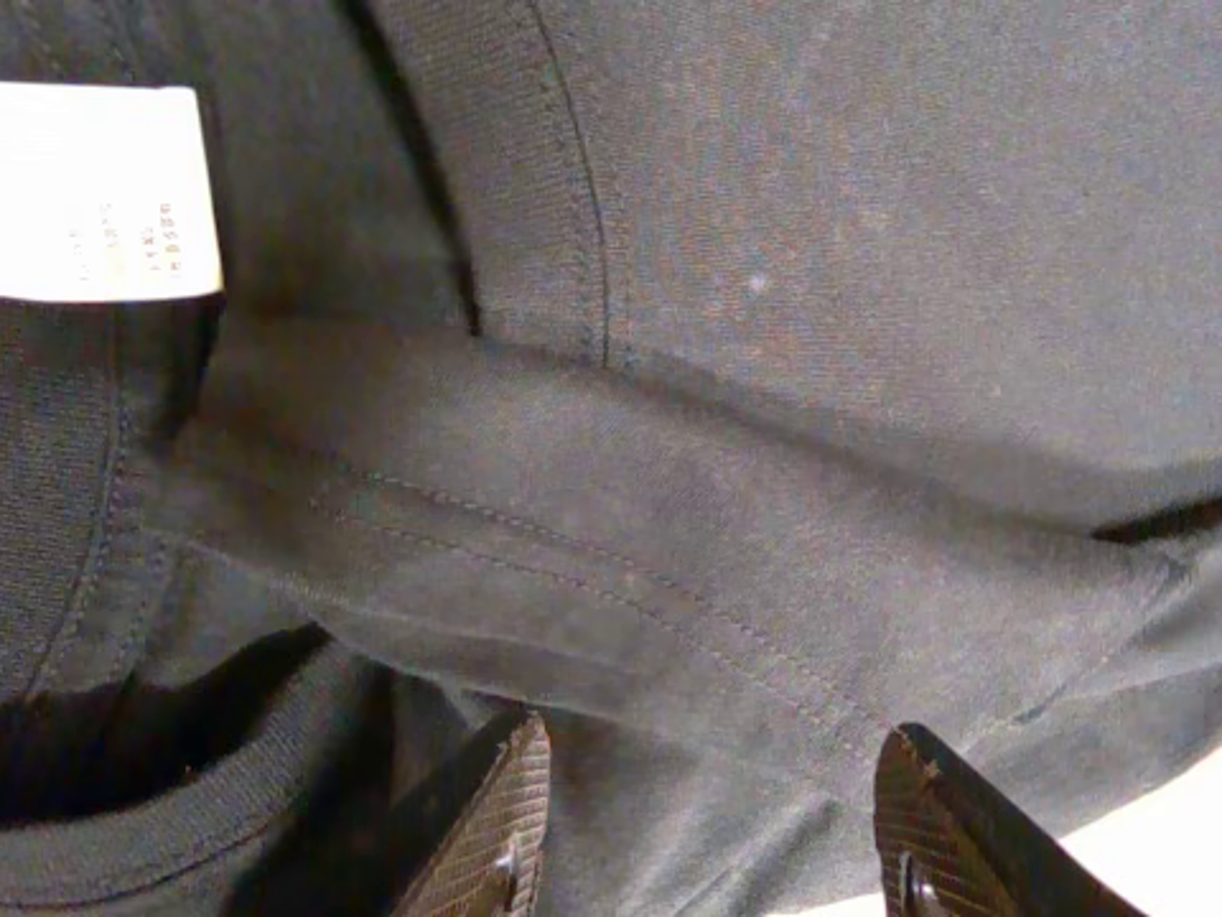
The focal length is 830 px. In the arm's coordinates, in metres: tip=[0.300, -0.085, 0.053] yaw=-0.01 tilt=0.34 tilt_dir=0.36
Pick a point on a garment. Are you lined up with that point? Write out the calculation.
Garment: pixel (973, 419)
Going straight down, the gripper lands at: (631, 589)
Offset right in the picture ≈ 0.071 m
Offset up in the picture ≈ 0.019 m
Picture right, in the arm's axes = (cos(yaw), sin(yaw)) = (cos(-0.01), sin(-0.01)) = (1.000, -0.010)
Picture up, in the arm's axes = (-sin(yaw), cos(yaw)) = (0.010, 1.000)
Move = offset right · picture right + offset up · picture up = 0.071 · (1.000, -0.010) + 0.019 · (0.010, 1.000) = (0.071, 0.018) m
New position = tip + move = (0.300, -0.085) + (0.071, 0.018) = (0.371, -0.067) m
Distance to move = √(0.071² + 0.018²) = 0.073 m
Lined up (within 0.02 m)? 0.073 ≥ 0.02, so no
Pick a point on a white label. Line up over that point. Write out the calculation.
White label: pixel (57, 169)
Going straight down, the gripper lands at: (631, 589)
Offset right in the picture ≈ -0.070 m
Offset up in the picture ≈ 0.063 m
Picture right, in the arm's axes = (cos(yaw), sin(yaw)) = (cos(-0.01), sin(-0.01)) = (1.000, -0.010)
Picture up, in the arm's axes = (-sin(yaw), cos(yaw)) = (0.010, 1.000)
Move = offset right · picture right + offset up · picture up = -0.070 · (1.000, -0.010) + 0.063 · (0.010, 1.000) = (-0.069, 0.064) m
New position = tip + move = (0.300, -0.085) + (-0.069, 0.064) = (0.231, -0.021) m
Distance to move = √((-0.069)² + 0.064²) = 0.094 m
Lined up before the move (within 0.02 m)? 0.094 ≥ 0.02, so no
